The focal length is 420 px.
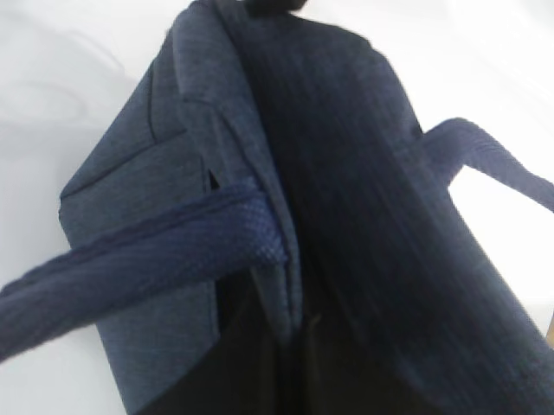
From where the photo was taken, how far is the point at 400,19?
0.39 m

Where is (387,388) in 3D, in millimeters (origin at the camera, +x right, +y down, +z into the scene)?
(17, 31, 67)

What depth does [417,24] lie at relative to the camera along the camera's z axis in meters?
0.39

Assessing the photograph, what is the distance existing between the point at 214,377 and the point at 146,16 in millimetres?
259

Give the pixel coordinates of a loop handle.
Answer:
(129, 269)

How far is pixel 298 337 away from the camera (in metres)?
0.09

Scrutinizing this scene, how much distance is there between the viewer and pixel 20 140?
0.762 ft

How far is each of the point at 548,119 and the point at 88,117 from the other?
420mm

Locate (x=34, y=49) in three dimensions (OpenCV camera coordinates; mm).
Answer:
(-138, -82, 244)

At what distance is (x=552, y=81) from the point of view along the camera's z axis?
0.44m

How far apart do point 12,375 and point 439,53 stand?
0.40 metres

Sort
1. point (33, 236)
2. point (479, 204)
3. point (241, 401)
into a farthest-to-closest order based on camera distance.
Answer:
point (479, 204)
point (33, 236)
point (241, 401)

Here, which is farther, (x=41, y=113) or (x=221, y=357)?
(x=41, y=113)

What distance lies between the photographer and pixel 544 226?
1.350 ft

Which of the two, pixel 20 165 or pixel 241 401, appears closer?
pixel 241 401

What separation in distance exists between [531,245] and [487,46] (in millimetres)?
196

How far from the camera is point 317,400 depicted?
0.06 metres

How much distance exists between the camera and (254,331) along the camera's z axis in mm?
86
